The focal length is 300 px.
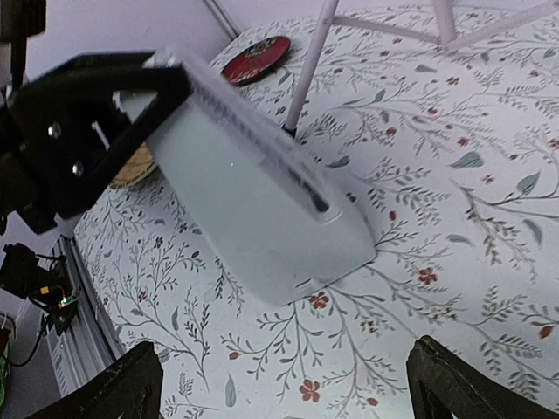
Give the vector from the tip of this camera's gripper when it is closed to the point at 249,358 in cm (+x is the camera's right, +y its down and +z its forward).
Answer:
(-2.8, 7.7, 13.8)

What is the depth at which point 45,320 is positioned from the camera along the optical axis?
0.440 metres

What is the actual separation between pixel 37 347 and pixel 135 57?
60.5 centimetres

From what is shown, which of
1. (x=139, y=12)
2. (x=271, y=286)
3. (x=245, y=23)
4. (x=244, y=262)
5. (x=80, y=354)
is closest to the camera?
(x=244, y=262)

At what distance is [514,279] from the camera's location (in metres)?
0.163

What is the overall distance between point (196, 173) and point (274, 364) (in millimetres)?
165

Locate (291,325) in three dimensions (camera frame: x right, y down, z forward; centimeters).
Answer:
(0.9, 9.7, 23.3)

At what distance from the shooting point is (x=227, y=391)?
222 mm

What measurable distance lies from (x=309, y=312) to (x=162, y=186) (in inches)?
13.02

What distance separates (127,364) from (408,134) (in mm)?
297

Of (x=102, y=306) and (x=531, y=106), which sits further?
(x=102, y=306)

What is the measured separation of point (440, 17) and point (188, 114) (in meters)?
0.276

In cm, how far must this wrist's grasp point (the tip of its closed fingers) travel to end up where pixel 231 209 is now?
9.6

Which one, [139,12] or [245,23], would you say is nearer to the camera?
[139,12]

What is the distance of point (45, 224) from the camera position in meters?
0.114

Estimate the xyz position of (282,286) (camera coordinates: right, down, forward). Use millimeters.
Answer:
(1, 61, 226)

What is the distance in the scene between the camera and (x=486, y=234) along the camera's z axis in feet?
0.629

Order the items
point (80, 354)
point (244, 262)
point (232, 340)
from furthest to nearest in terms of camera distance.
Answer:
1. point (80, 354)
2. point (232, 340)
3. point (244, 262)

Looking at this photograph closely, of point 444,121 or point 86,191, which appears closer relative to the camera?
point 86,191

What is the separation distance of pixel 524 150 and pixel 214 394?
35.6cm

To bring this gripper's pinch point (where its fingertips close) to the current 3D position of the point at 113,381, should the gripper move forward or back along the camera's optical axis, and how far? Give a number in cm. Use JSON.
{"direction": "back", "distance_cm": 2.8}

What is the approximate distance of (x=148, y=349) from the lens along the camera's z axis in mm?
89

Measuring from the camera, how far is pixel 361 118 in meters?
0.324

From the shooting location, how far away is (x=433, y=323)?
18.0cm

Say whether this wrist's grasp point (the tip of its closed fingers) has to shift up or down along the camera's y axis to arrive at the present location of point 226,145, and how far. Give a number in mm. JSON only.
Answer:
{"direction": "up", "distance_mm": 83}

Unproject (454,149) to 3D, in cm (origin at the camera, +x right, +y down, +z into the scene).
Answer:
(16.3, -5.5, 24.4)

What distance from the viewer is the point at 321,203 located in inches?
7.38
